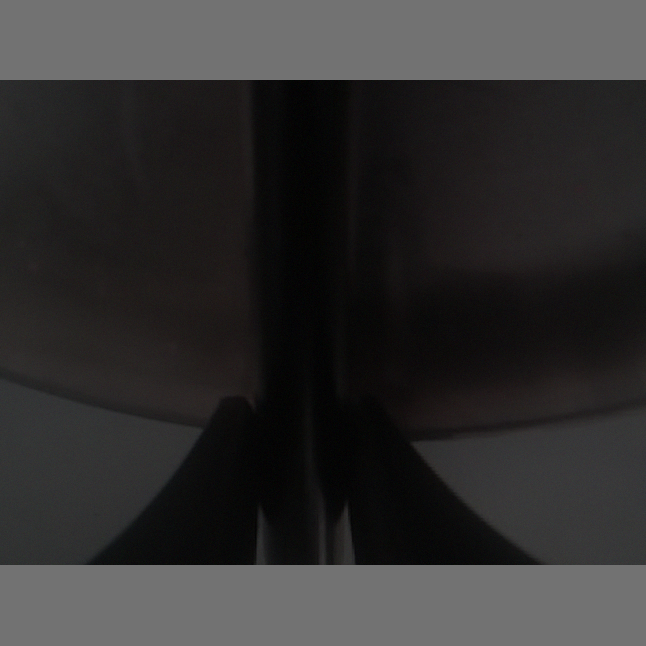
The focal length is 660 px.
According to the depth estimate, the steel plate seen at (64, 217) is 12.3 cm from the camera.
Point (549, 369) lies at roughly 13.6 cm from the camera.
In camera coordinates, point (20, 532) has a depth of 20.6 cm.
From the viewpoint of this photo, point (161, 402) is 15.6 cm away.
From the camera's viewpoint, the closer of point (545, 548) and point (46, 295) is point (46, 295).
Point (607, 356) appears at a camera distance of 13.3 cm.
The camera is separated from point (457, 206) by 11.5 cm.
